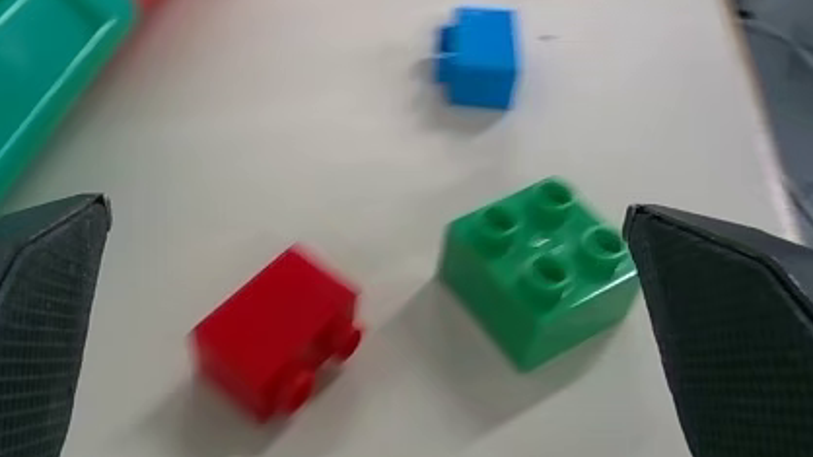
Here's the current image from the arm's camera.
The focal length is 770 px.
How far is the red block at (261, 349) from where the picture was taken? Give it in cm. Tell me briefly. Roughly 15.1 cm.
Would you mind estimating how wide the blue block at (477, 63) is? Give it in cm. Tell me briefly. Something like 2.5 cm.
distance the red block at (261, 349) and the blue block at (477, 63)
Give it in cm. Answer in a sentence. My estimate is 11.3 cm.
